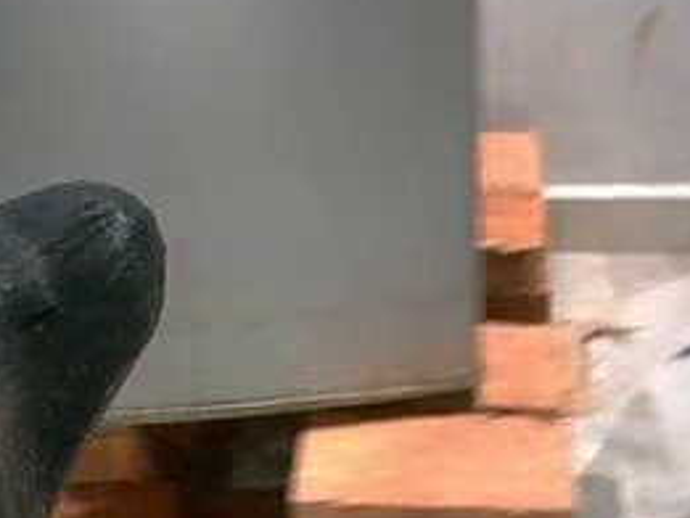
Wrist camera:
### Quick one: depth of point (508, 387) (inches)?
About 34 in.

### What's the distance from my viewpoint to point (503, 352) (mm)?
879 mm.

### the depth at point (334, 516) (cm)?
Depth: 81 cm.

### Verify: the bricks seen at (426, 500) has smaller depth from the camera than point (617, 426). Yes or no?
Yes.

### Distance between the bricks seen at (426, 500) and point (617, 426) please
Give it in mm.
My estimate is 332 mm.

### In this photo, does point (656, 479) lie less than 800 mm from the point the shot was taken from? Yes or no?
No.

